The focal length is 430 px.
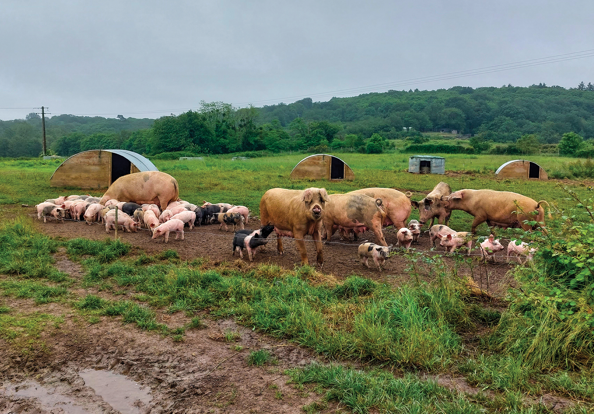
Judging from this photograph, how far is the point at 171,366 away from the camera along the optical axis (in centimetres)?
451

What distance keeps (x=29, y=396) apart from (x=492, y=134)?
8243 cm

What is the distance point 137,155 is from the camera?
2007cm

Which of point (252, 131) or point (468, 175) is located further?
point (252, 131)

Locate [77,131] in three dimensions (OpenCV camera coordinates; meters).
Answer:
(-38.93, -13.33, 75.84)

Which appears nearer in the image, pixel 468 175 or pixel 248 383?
pixel 248 383

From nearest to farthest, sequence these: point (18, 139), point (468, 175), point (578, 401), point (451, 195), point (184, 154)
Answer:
1. point (578, 401)
2. point (451, 195)
3. point (468, 175)
4. point (184, 154)
5. point (18, 139)

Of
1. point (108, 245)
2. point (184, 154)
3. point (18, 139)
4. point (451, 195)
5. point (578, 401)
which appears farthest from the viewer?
point (18, 139)

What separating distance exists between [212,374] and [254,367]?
1.41 feet

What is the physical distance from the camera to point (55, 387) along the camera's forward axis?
166 inches

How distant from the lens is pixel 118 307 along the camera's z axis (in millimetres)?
5824

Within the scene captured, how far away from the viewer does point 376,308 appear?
17.5 feet

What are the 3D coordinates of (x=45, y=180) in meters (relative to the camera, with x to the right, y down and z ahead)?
(-12.76, -1.33, 21.72)

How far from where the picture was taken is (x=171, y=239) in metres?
10.2

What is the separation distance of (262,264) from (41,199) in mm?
11917

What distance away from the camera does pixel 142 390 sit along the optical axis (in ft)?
13.6

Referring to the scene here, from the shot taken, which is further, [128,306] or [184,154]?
[184,154]

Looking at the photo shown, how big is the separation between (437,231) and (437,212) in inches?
79.0

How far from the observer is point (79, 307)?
19.5ft

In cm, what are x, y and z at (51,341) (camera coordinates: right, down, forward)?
(-287, 157, 500)

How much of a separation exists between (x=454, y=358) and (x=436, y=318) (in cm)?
76

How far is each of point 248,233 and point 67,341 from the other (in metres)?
4.24

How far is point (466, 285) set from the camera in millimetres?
5987
